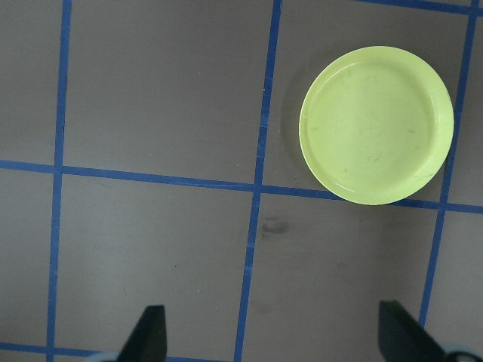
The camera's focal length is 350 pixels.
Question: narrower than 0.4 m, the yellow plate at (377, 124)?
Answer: yes

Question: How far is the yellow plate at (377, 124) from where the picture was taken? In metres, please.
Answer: 0.426 m or so.

